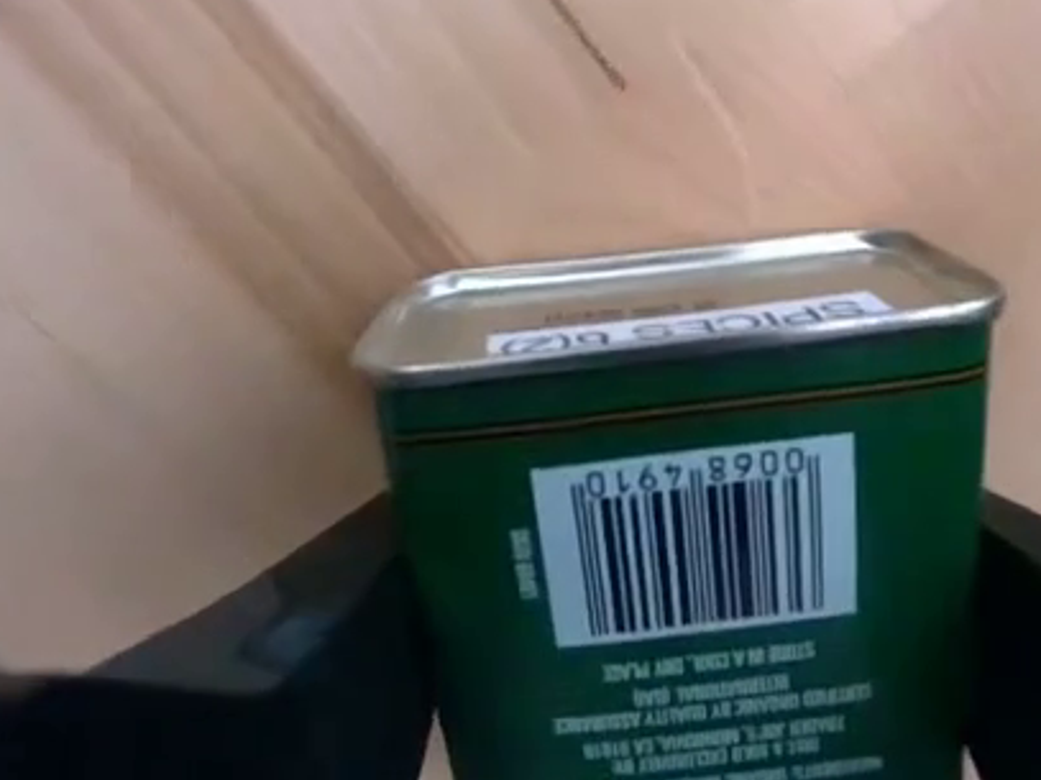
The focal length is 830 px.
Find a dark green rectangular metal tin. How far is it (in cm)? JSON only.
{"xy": [684, 476], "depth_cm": 7.3}
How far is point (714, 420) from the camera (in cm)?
7.1
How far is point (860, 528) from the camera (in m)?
0.075
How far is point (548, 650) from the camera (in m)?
0.077
